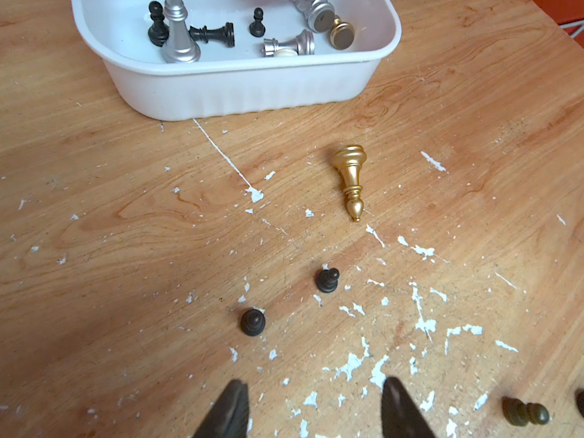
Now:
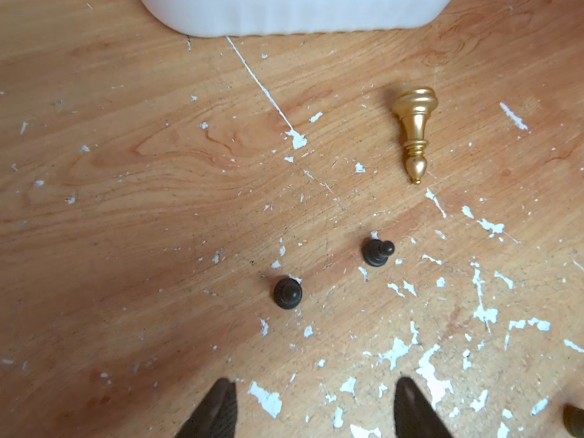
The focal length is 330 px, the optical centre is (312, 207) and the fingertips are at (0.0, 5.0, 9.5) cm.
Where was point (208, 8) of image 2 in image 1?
[177, 100]
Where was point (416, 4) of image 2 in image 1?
[342, 84]
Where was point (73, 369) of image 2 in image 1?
[63, 408]
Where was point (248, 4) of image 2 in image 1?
[208, 95]
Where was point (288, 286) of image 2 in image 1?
[253, 315]
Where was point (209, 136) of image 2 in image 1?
[181, 198]
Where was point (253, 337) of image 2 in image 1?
[224, 364]
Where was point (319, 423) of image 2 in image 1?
[286, 436]
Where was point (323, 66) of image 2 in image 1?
[274, 135]
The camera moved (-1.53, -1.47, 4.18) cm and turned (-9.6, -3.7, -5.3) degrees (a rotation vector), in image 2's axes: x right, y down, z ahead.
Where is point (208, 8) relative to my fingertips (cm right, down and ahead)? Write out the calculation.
In image 1: (177, 100)
Lens distortion: small, but non-square pixels can throw off triangulation
Depth by eye: about 18.7 cm
Right of the camera: about -5.9 cm
Down from the camera: about -10.6 cm
From the fingertips = (right, down, depth) - fingertips = (-5.9, -10.6, 18.7) - (0.0, 5.0, 9.5) = (-5.9, -15.6, 9.2) cm
Would closing now pinch that exact spot? no
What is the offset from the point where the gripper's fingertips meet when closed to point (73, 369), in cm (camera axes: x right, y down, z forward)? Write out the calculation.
In image 1: (63, 408)
Lens distortion: small
With the camera's turn undone = (63, 408) rotated by (9.6, 3.7, 5.3) degrees = (99, 312)
Parallax in y = 312 - 369 = -57 px
Pixels from centre = 312 - 207 = 105 px
Depth = (focal length * move down - pixels from centre * move ahead) / parallax = (330 * (-1.47) - 105 * 4.18) / (-57) = (-485.1 - 438.9) / (-57) = -924 / (-57) = 16.2 cm
Right of the camera: about -11.8 cm
Down from the camera: about 7.5 cm
From the fingertips = (right, down, depth) - fingertips = (-11.8, 7.5, 16.2) - (0.0, 5.0, 9.5) = (-11.8, 2.5, 6.7) cm
Would closing now pinch that exact spot? no
